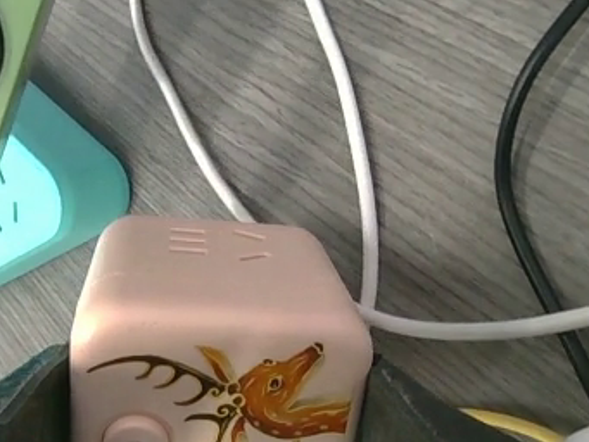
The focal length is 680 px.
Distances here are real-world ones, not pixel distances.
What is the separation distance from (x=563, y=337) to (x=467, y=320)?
0.074 feet

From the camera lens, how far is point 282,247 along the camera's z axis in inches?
5.88

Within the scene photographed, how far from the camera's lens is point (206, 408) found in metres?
0.12

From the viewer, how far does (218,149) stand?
21.0cm

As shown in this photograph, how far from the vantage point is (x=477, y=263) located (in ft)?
0.52

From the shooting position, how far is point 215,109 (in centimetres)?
21.0

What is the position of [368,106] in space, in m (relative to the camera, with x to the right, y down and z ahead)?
(0.018, -0.029, 0.178)

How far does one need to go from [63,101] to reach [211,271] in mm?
159

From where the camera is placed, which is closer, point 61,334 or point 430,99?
point 430,99

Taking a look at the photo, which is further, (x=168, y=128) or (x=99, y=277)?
(x=168, y=128)

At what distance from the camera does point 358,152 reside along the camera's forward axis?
0.18m

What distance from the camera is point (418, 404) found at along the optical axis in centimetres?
10.7

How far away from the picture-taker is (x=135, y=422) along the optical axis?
0.378ft

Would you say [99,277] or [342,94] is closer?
[99,277]

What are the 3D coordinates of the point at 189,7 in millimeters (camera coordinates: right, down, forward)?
(-34, -67, 218)

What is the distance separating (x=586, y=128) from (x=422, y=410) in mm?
75

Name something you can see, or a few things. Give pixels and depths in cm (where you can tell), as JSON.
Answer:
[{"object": "white cable", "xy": [360, 163]}, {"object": "pink cube socket", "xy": [220, 370], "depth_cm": 11.6}]

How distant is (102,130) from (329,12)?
0.329 ft
